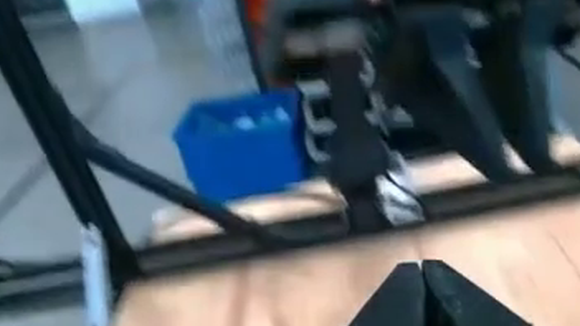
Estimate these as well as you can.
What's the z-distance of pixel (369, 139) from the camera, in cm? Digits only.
70.6

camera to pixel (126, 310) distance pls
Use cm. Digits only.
76.8

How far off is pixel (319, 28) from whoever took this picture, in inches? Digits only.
8.8

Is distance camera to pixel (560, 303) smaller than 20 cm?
no

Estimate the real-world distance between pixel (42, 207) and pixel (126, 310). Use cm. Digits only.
271.9

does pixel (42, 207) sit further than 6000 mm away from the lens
no

